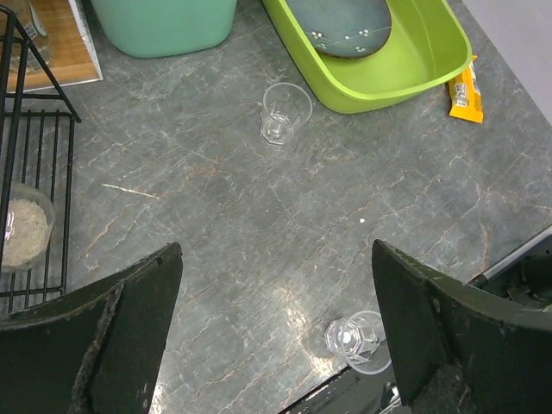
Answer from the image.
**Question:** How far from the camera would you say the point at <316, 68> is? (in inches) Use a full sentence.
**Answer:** The camera is separated from the point at <316, 68> by 18.1 in.

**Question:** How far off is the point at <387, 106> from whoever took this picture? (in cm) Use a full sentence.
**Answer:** In this image, the depth of the point at <387, 106> is roughly 54.7 cm.

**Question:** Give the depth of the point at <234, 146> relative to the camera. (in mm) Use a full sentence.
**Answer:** The depth of the point at <234, 146> is 467 mm.

